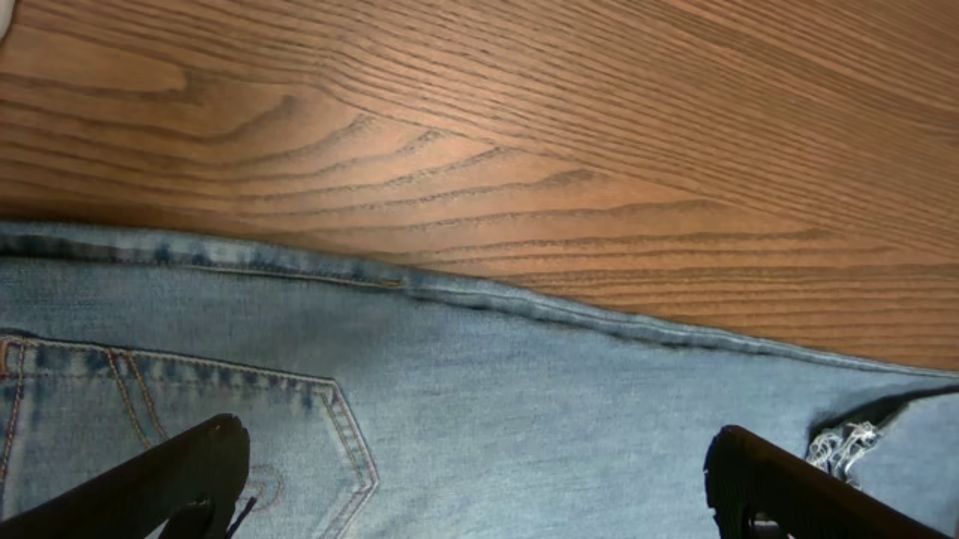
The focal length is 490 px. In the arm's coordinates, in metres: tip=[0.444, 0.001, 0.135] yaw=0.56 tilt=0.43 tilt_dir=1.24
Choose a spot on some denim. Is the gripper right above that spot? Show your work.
Denim: at (460, 406)
Where the gripper would land: (375, 287)
Offset right in the image ≈ 0.042 m
Offset up in the image ≈ -0.067 m
Image right, in the arm's axes = (cos(yaw), sin(yaw)) = (cos(0.56), sin(0.56)) = (0.847, 0.531)
Image up, in the arm's axes = (-sin(yaw), cos(yaw)) = (-0.531, 0.847)
Move = offset right × image right + offset up × image up = 0.042 × (0.847, 0.531) + (-0.067) × (-0.531, 0.847) = (0.071, -0.034) m
Goal = tip + move = (0.444, 0.001) + (0.071, -0.034) = (0.515, -0.033) m
Length of the move = √(0.071² + (-0.034)²) = 0.079 m
Lined up (within 0.02 m)? 0.079 ≥ 0.02, so no
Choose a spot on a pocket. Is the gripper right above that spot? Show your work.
Pocket: at (98, 402)
Where the gripper would land: (375, 287)
Offset right in the image ≈ -0.115 m
Offset up in the image ≈ -0.041 m
Image right, in the arm's axes = (cos(yaw), sin(yaw)) = (cos(0.56), sin(0.56)) = (0.847, 0.531)
Image up, in the arm's axes = (-sin(yaw), cos(yaw)) = (-0.531, 0.847)
Move = offset right × image right + offset up × image up = -0.115 × (0.847, 0.531) + (-0.041) × (-0.531, 0.847) = (-0.076, -0.096) m
Goal = tip + move = (0.444, 0.001) + (-0.076, -0.096) = (0.368, -0.095) m
Length of the move = √((-0.076)² + (-0.096)²) = 0.122 m
Lined up (within 0.02 m)? 0.122 ≥ 0.02, so no
